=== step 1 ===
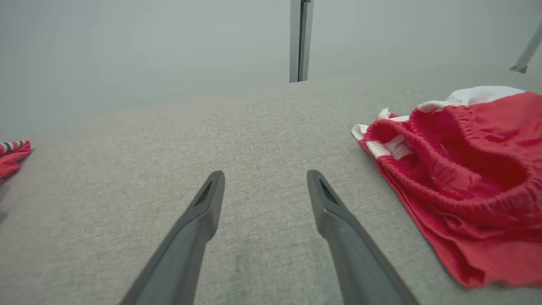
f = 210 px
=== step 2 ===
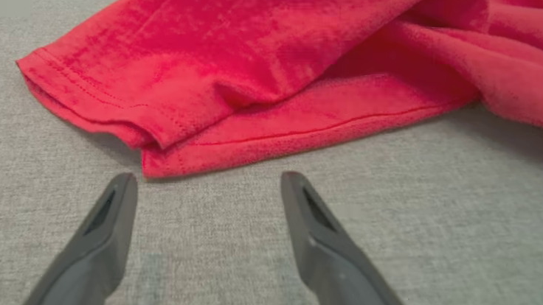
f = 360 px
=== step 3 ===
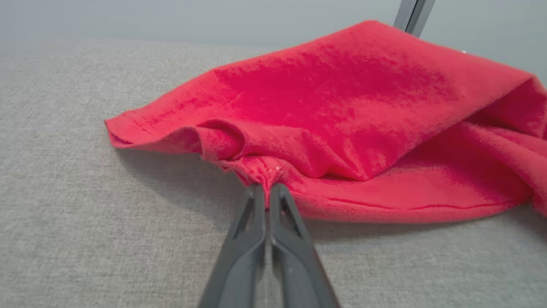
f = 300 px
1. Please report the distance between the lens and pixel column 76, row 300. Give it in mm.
113
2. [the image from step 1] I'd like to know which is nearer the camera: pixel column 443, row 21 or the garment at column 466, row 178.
garment at column 466, row 178
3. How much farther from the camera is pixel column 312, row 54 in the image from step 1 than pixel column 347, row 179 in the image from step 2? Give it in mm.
487
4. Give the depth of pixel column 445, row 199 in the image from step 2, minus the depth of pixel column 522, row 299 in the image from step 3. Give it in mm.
36
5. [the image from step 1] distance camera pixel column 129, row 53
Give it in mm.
509
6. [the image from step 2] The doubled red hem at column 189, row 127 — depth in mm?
149
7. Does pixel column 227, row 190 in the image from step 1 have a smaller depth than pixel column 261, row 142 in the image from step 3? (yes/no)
no
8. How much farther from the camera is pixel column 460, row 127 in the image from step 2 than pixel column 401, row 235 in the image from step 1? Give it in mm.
55
